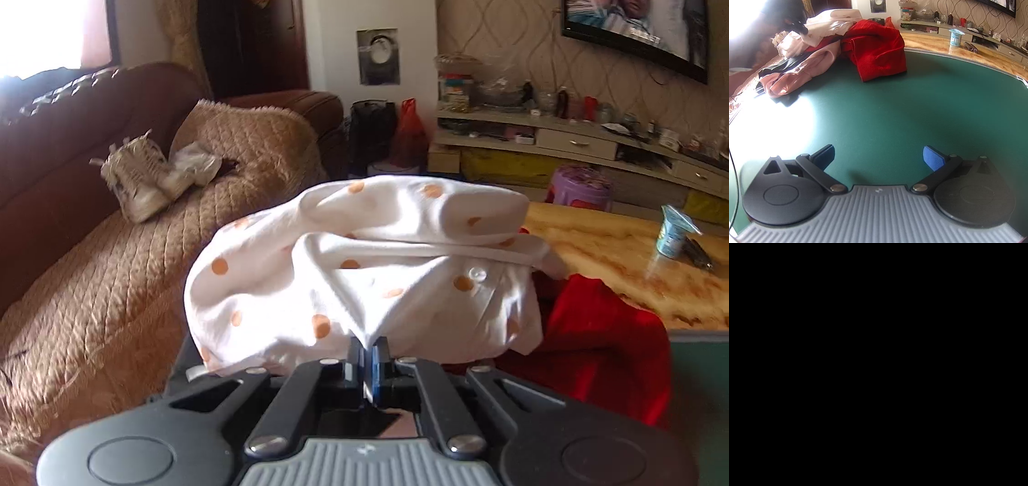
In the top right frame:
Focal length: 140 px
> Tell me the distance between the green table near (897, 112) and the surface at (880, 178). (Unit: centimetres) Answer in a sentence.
Measured point to point, the green table near (897, 112) and the surface at (880, 178) are 10.3 centimetres apart.
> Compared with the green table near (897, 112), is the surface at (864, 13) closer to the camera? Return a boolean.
False
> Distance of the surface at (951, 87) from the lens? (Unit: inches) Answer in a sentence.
In this image, the depth of the surface at (951, 87) is roughly 9.7 inches.
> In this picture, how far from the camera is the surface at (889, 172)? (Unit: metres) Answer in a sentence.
The surface at (889, 172) has a depth from the camera of 0.146 metres.
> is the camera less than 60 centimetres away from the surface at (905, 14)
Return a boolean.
False
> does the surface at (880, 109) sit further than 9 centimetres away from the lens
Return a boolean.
True
